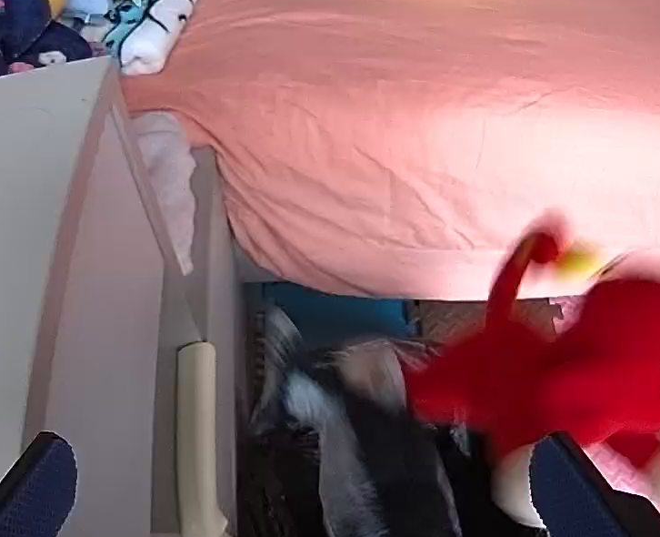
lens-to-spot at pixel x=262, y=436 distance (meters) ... 0.71
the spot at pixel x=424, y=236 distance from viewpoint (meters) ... 0.83
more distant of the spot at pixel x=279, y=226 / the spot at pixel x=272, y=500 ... spot at pixel x=279, y=226
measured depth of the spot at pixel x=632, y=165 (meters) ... 0.76
